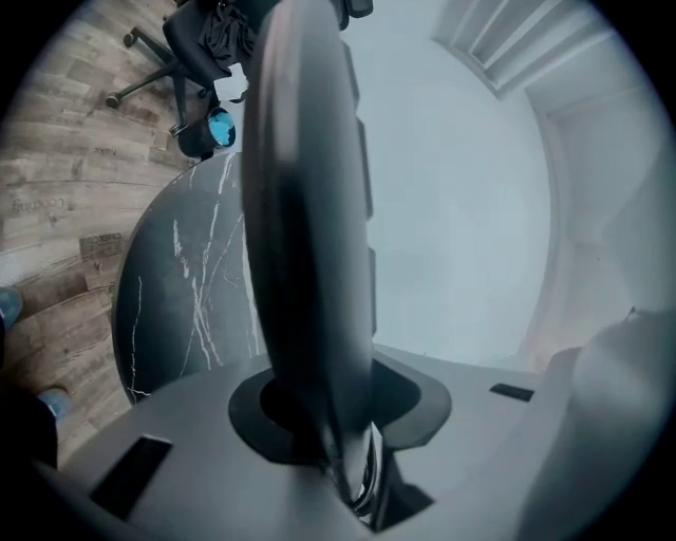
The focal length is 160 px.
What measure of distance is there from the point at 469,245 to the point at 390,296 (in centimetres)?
54.5

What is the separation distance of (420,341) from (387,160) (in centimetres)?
106.5

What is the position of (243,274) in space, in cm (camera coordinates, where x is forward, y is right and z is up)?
(25.2, -16.0, -1.1)

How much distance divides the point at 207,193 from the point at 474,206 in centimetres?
110.6

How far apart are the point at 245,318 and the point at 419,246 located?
81.2 cm

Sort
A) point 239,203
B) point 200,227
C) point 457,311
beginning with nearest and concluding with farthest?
point 200,227, point 239,203, point 457,311

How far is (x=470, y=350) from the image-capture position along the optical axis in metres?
0.888

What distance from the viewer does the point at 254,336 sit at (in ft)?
0.885

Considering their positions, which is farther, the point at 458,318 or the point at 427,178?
the point at 458,318

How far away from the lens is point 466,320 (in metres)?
0.842

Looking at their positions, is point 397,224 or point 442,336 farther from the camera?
point 442,336

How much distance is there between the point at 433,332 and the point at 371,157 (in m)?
1.061

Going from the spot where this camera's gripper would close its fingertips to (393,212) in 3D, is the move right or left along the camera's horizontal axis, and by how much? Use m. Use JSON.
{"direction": "right", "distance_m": 0.275}

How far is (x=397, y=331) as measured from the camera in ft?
2.888

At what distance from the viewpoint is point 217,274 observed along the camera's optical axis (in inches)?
7.56

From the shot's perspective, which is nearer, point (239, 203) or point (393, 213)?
point (239, 203)

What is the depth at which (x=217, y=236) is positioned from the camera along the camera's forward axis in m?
0.190

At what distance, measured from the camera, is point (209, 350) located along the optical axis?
6.43 inches

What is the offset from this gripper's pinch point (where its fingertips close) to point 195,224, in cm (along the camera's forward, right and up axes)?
(4.4, -17.9, 10.6)

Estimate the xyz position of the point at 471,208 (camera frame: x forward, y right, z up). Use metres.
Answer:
(0.698, 0.748, 0.328)

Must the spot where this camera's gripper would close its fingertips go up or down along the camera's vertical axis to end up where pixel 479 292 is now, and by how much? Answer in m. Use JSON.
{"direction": "down", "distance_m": 0.099}

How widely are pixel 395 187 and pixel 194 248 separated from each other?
818 millimetres

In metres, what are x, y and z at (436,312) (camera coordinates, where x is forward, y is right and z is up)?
(0.842, 0.597, -0.265)

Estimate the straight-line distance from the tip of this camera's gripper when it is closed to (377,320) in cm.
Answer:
83.1

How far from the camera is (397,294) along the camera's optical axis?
0.832 meters

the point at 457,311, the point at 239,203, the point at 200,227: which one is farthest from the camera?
the point at 457,311

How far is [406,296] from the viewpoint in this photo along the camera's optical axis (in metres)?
0.832
